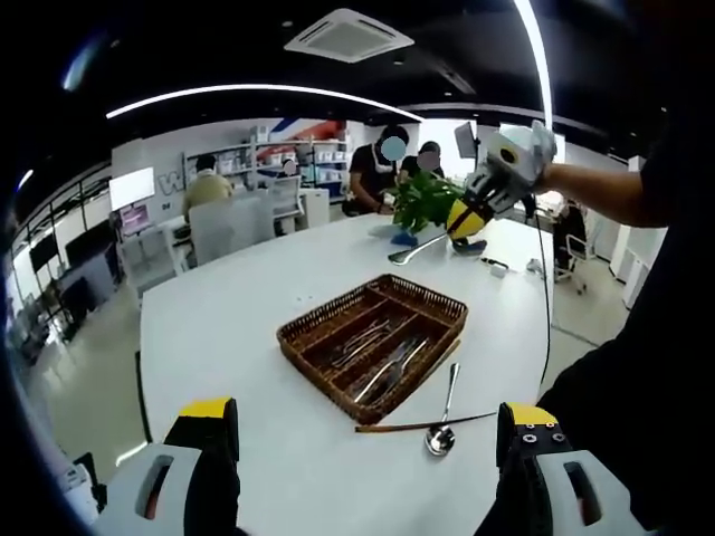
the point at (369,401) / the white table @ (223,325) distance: 16.2 inches
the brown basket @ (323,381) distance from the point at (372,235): 34.3 inches
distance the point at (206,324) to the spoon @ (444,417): 23.3 inches
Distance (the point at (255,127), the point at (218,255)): 165.0 inches
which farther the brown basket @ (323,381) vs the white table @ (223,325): the white table
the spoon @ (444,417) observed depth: 12.9 inches
